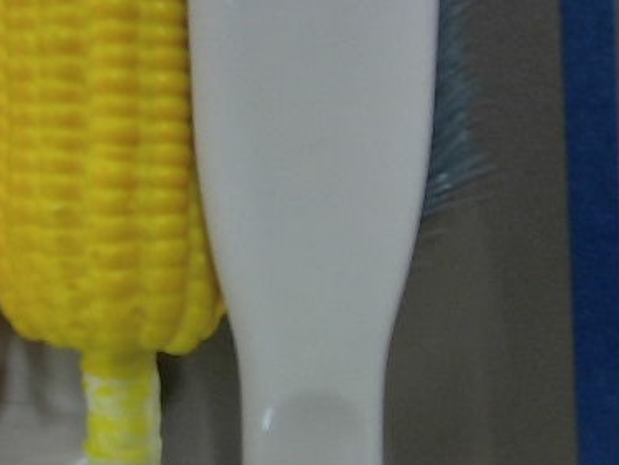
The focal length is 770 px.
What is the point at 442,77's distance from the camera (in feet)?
0.53

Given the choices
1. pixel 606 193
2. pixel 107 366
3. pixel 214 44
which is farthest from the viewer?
pixel 606 193

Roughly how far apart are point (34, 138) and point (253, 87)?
0.04 meters

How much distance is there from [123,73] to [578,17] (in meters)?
0.09

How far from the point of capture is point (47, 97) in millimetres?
121

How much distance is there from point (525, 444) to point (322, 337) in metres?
0.07

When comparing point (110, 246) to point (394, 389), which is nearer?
point (110, 246)

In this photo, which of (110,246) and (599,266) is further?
(599,266)

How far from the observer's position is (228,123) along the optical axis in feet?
0.37

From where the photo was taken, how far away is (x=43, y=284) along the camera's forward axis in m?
0.12

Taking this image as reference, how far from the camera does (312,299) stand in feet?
0.38

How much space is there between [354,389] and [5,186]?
67 millimetres

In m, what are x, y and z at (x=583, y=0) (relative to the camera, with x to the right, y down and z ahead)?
(0.053, -0.045, 0.156)

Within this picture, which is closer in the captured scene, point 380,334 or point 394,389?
point 380,334

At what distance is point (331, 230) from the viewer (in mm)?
114

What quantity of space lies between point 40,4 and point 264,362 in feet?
0.22

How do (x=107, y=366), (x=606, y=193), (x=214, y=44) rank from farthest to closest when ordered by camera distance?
(x=606, y=193) → (x=107, y=366) → (x=214, y=44)

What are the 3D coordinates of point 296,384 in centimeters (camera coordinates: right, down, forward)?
(-0.2, 2.3, 11.7)

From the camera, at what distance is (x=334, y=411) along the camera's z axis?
0.387 ft

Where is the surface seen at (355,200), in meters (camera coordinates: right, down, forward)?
(0.007, -0.005, 0.114)

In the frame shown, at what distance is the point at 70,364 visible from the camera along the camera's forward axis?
6.92 inches

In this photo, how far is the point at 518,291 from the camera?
165mm
